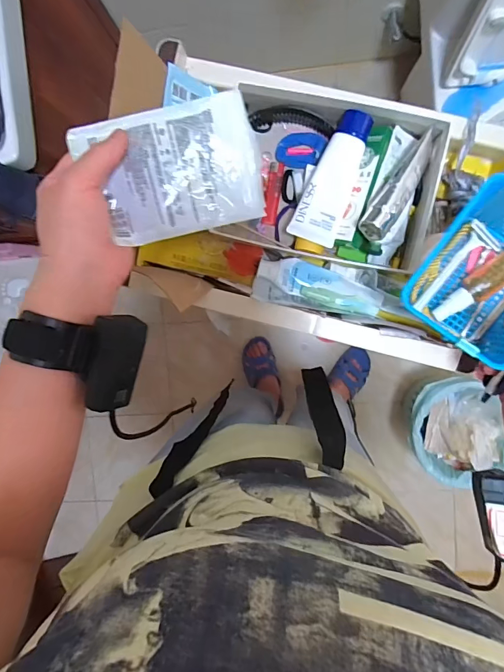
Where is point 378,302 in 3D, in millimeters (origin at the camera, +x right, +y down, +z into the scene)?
(154, -41, 498)

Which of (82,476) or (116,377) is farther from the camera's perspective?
(82,476)

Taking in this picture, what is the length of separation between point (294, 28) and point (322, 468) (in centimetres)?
105.2

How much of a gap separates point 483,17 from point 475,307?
1.857 feet

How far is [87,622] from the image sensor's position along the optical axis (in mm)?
163

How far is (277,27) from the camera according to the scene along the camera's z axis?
38.67 inches

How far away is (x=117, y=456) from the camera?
53.19 inches

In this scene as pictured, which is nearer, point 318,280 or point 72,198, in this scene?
point 72,198

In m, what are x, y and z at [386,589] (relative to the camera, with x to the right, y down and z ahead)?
(0.063, 0.119, 0.192)

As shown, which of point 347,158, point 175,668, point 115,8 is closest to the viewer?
point 175,668

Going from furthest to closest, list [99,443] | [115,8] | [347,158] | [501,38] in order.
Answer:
[115,8]
[99,443]
[501,38]
[347,158]

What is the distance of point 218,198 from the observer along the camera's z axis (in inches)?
13.22

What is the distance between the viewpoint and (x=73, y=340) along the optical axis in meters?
0.296

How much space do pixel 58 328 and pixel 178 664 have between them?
218 millimetres

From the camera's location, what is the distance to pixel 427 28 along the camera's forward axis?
844 millimetres

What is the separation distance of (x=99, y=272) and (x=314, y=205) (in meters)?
0.286

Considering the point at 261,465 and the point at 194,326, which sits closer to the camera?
the point at 261,465

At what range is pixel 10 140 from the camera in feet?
1.782

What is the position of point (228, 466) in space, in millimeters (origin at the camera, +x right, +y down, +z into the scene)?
(-18, 102, 318)

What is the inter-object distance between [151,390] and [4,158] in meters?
0.956

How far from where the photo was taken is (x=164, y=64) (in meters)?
0.457

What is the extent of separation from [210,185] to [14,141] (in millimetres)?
381

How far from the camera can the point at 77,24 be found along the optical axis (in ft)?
2.471
